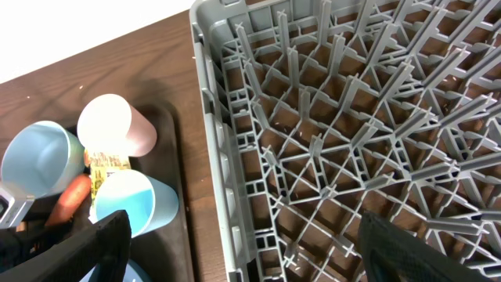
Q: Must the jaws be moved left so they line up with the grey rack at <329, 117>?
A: No.
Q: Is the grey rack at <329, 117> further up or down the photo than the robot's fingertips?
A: Up.
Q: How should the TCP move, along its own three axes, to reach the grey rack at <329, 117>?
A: Right 10.7 centimetres / down 4.3 centimetres / forward 24.9 centimetres.
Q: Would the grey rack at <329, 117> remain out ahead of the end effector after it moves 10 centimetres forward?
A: Yes.
